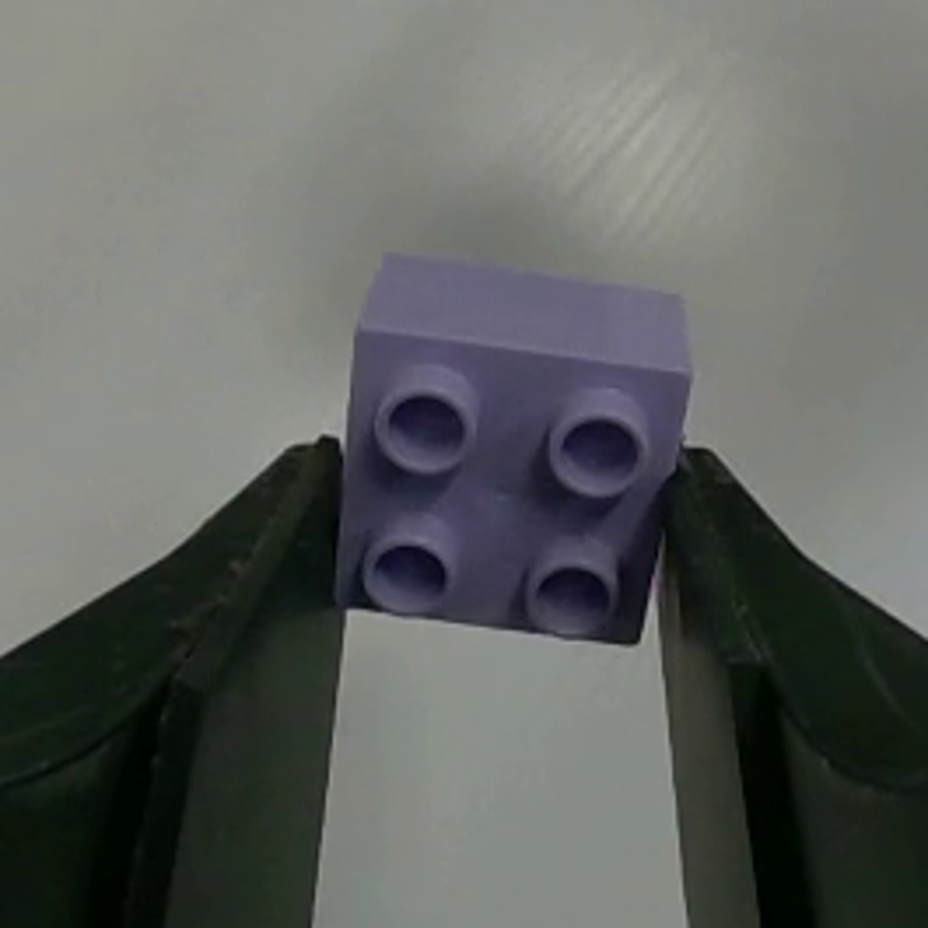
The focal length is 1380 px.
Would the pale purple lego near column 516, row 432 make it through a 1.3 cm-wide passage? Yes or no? no
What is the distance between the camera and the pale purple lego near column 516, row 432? 12.6 cm
